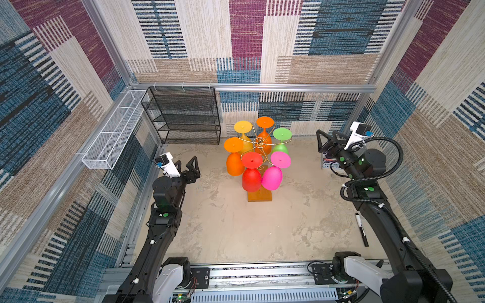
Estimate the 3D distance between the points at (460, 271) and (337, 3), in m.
1.006
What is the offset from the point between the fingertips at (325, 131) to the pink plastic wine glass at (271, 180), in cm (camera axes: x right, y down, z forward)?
-18.6, 19.1, 8.3
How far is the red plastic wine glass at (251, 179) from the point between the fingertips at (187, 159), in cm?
26.7
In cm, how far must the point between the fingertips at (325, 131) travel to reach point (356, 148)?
12.8
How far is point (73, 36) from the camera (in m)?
0.648
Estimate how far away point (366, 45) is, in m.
0.852
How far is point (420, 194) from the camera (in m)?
0.733
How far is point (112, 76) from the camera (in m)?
0.838
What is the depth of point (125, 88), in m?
0.926
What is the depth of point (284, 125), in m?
1.218
